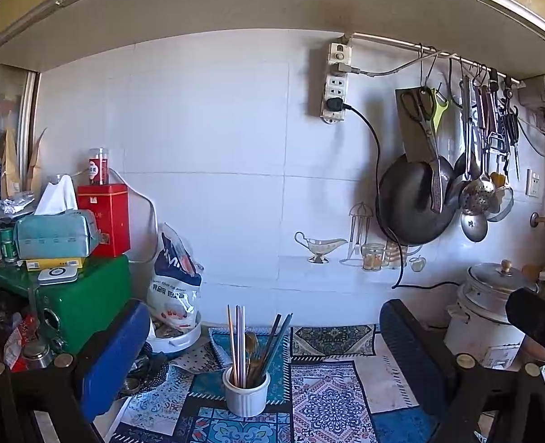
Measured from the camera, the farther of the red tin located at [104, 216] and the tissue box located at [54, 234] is the red tin.
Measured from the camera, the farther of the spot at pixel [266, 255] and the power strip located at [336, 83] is the spot at pixel [266, 255].
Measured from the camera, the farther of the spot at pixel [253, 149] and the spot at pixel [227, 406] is the spot at pixel [253, 149].
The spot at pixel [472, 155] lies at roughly 53 cm from the camera.
